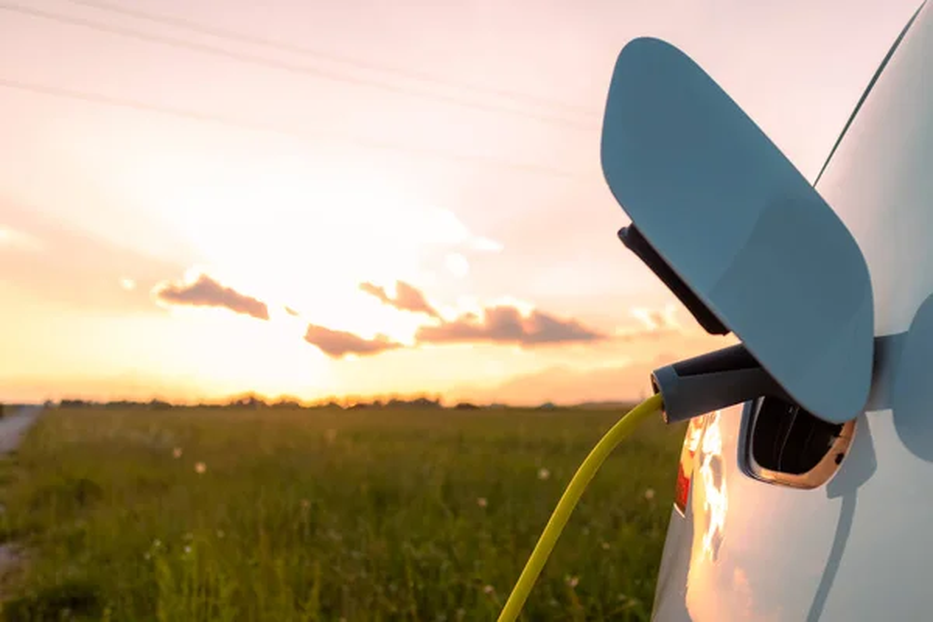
[INFO] the charging port housing z distance from camera: 1.38 m
[INFO] proximity winner point (636,145) vs the red reflector on car seen at (688,464): Point (636,145)
[INFO] the black charging connector seen at (712,383) observed depth: 1.36 m
[INFO] lens-to-point (737,280) distance: 1.18 m
[INFO] depth at point (842,319): 1.21 m
[INFO] dist the charging port housing seen at (790,443) to the red reflector on car seen at (688,464): 0.49 m
[INFO] Euclidean point (817,262)–the black charging connector seen at (712,383): 0.20 m
[INFO] distance from point (636,145) to point (737,280): 0.15 m
